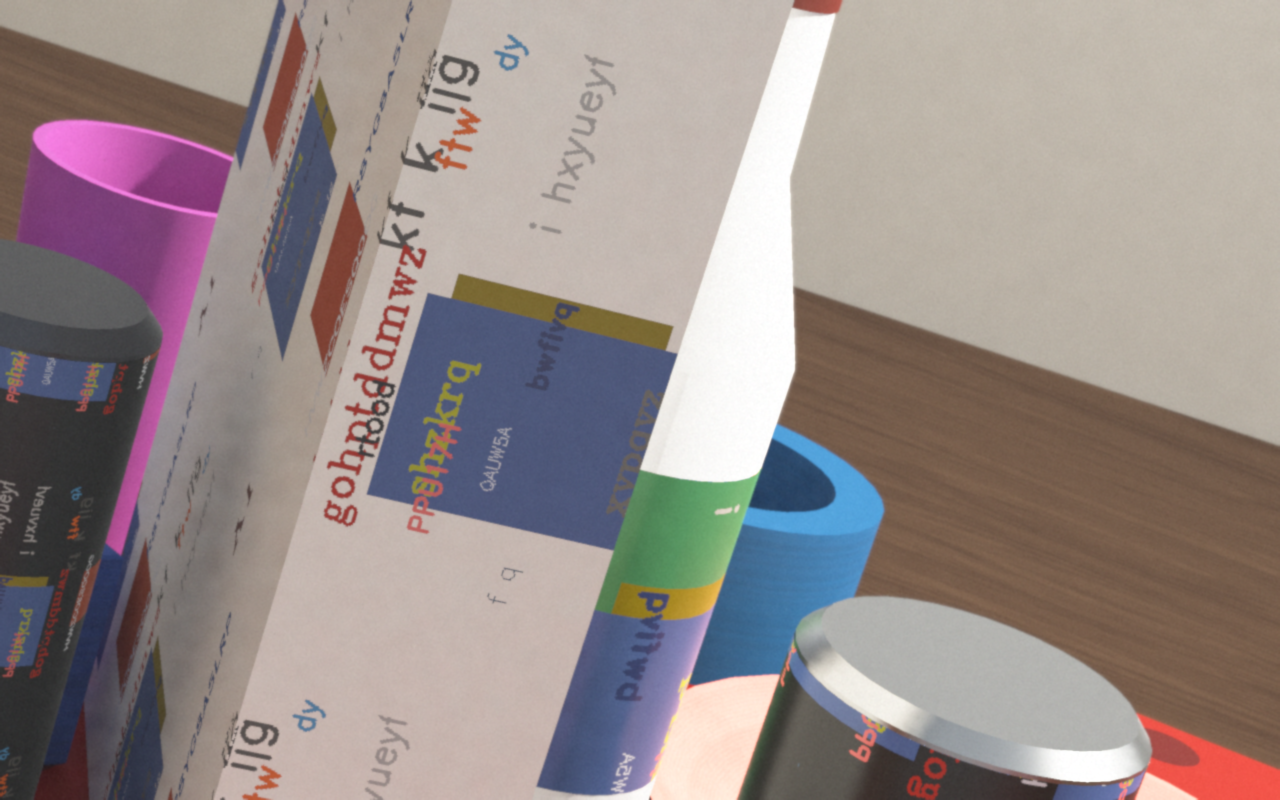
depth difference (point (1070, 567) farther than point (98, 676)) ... 284 cm.
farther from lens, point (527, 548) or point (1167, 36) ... Point (1167, 36).
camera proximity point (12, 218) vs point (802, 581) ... Point (802, 581).
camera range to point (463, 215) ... 59 cm.
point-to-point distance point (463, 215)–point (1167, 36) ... 375 cm.
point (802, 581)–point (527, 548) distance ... 34 cm.
